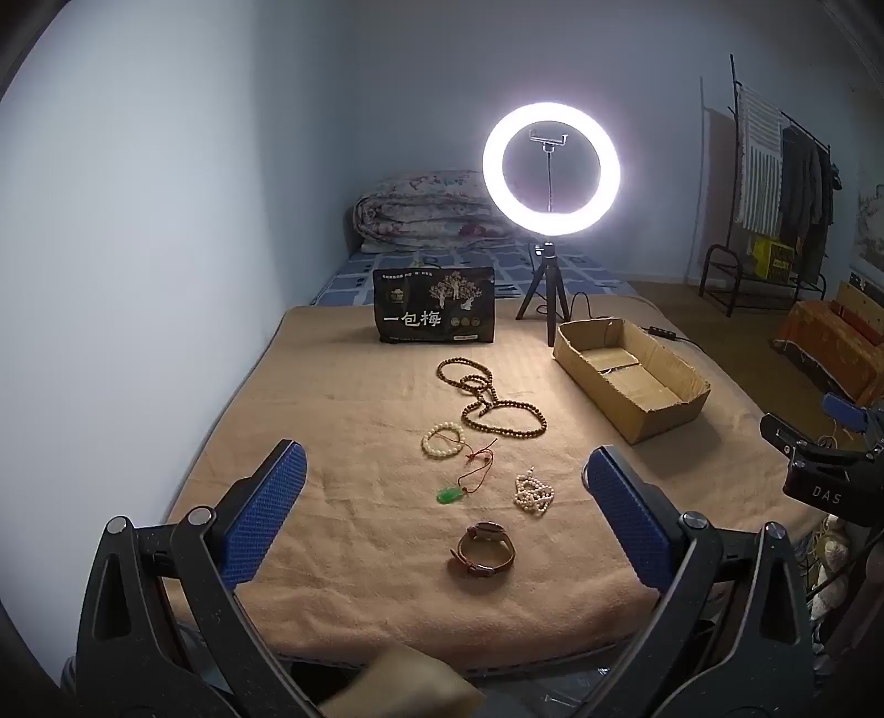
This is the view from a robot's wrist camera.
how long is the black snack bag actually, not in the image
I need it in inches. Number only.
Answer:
9.2
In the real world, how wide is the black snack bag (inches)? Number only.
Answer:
5.7
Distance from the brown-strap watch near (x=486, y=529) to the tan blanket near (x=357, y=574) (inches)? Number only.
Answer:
5.5
